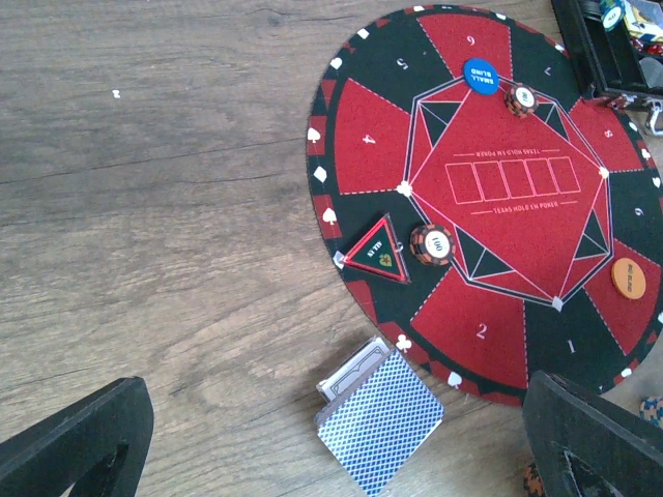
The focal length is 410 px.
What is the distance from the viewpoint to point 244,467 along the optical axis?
0.301 m

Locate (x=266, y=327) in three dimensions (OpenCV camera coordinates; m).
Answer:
(-0.057, 0.062, 0.334)

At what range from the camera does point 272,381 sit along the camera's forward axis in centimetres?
32.4

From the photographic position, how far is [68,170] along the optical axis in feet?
1.046

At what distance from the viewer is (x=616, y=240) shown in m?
0.485

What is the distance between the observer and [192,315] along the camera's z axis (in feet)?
1.045

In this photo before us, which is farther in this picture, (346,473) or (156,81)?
(156,81)

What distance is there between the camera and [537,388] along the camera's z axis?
90mm

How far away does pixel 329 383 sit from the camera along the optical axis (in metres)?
0.320

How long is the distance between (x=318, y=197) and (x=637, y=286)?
1.286 feet

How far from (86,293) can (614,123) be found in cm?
64.7

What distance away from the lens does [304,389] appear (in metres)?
0.329

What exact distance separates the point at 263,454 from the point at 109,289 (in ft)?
0.562

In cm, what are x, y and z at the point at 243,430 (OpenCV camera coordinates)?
(-7.0, 13.6, 30.8)

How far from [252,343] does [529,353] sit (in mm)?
274

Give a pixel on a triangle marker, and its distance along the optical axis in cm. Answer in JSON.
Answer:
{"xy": [379, 246], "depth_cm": 37.9}

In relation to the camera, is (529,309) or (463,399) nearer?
(463,399)

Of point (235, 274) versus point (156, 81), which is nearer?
point (235, 274)
